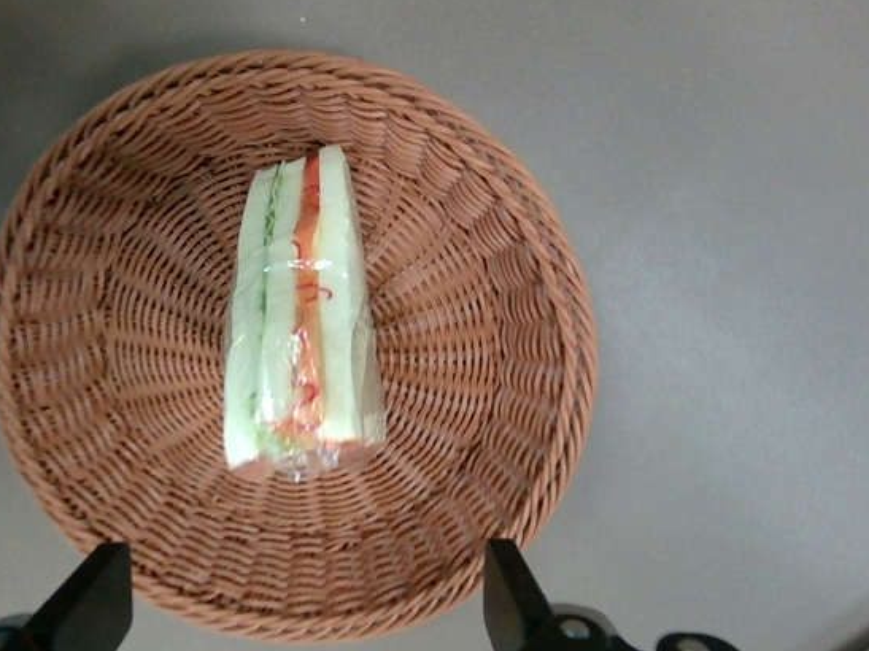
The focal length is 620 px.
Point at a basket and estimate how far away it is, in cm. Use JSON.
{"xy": [105, 305], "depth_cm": 33.2}
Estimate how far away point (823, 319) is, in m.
0.326
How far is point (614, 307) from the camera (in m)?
0.330
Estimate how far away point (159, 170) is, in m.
0.307
